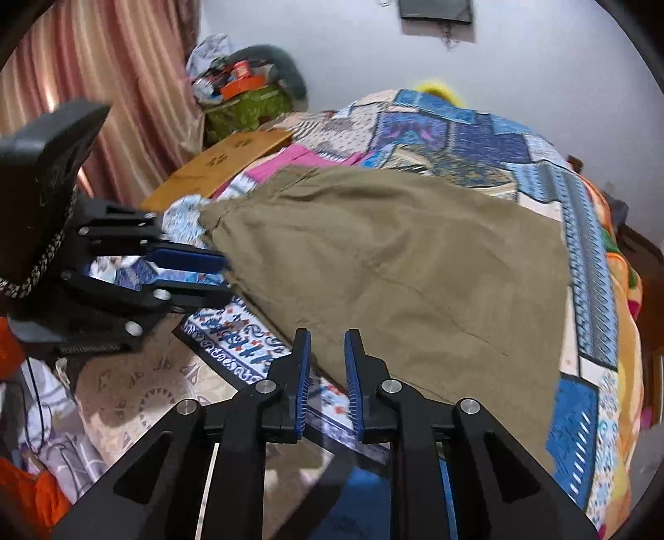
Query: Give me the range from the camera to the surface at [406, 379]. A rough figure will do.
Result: Approx. 5 inches.
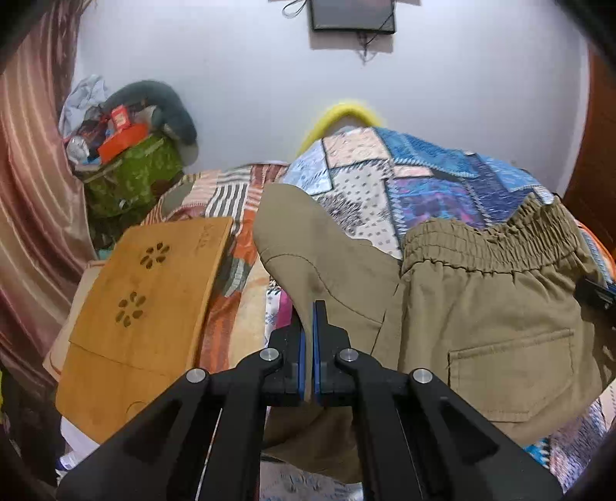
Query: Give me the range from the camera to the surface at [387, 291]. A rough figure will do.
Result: Approx. 7 inches.
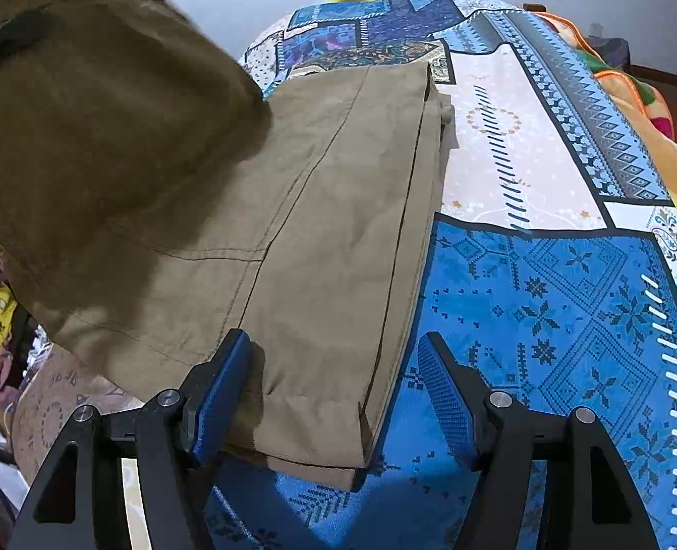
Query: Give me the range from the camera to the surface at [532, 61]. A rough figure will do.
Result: Approx. 10 inches.
